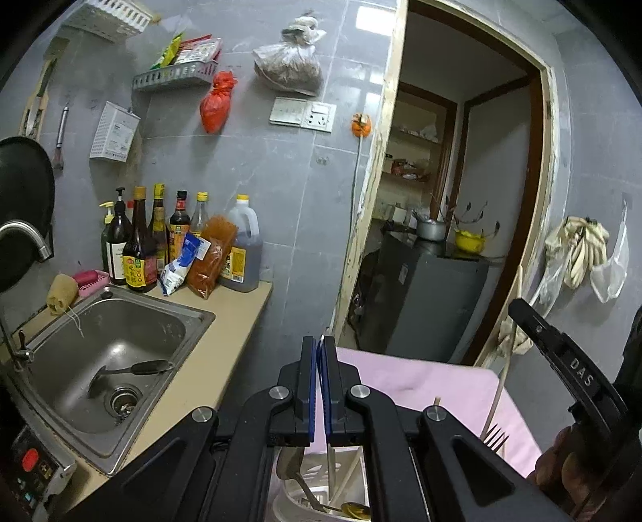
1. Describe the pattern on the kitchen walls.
Grey tiles with thin grout lines
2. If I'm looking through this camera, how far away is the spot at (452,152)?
1.605 metres.
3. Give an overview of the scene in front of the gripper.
A small grey-walled kitchen has a sink on the left, with a row of bottles on the counter behind it. An arched opening leads to another area with shelves and pots resting on a dark grey surface. In the foreground, a black gripper reaches over a pink-covered surface and a container of utensils.
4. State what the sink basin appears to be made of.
Stainless steel
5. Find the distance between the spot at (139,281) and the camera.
0.507 metres.
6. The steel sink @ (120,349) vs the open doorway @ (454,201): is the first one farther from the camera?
No.
